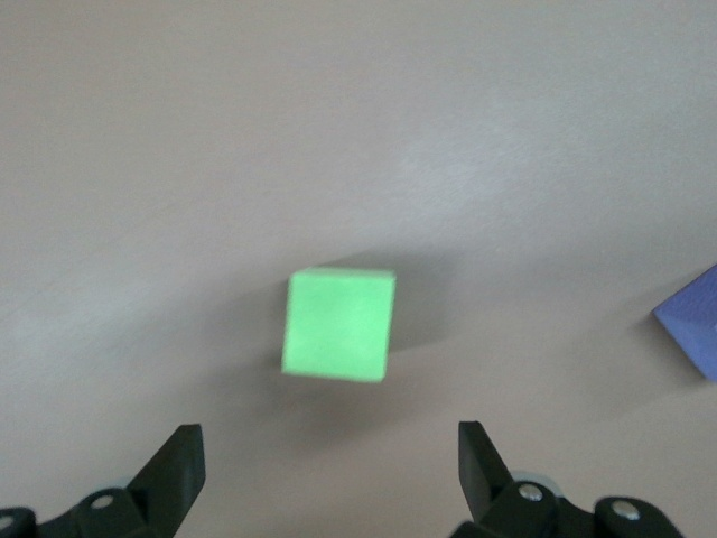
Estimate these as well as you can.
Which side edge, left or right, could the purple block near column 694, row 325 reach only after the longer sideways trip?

left

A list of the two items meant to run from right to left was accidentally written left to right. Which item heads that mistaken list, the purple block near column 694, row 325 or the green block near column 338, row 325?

the green block

